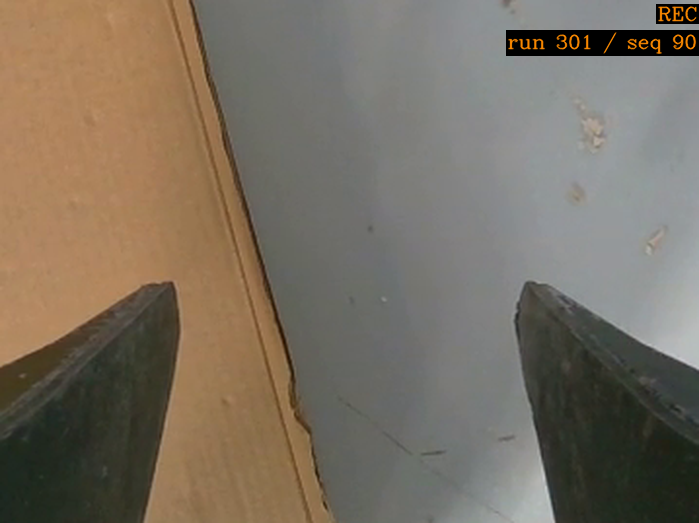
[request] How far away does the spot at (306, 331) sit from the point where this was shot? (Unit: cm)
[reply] Roughly 20.7 cm.
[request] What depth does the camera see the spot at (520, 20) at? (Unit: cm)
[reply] Roughly 18.1 cm.
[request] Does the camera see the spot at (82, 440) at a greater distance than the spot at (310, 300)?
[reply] Nope.
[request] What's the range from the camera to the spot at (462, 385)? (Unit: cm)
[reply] Roughly 20.3 cm.
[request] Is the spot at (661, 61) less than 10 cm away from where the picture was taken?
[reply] Nope.
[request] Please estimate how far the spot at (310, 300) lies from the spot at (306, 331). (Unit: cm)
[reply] Roughly 0.9 cm.
